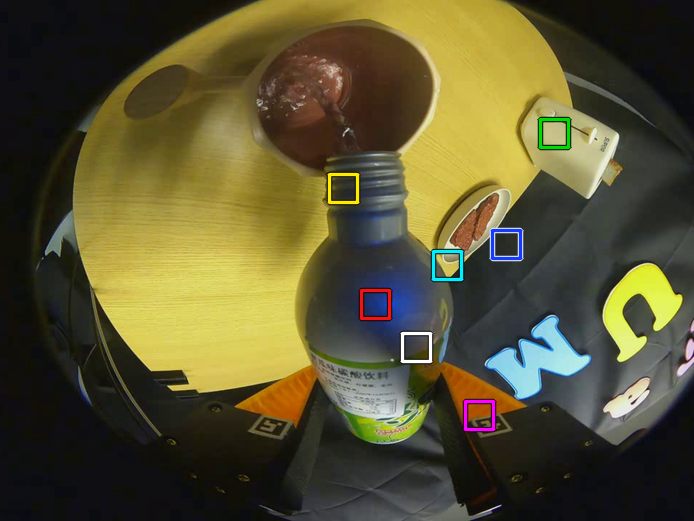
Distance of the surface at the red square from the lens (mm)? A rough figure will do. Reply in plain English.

Roughly 70 mm from the viewpoint.

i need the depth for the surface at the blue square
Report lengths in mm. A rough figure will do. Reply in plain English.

The depth is 607 mm.

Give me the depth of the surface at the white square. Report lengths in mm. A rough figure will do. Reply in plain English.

73 mm.

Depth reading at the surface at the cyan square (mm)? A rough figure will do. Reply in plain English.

Estimated at 539 mm.

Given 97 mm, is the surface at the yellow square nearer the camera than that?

yes

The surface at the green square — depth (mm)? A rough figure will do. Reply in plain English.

Around 207 mm.

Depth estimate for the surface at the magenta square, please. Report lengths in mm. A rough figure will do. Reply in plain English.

Maybe 66 mm.

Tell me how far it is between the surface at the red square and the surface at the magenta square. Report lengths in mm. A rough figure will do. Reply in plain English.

That's roughly 73 mm.

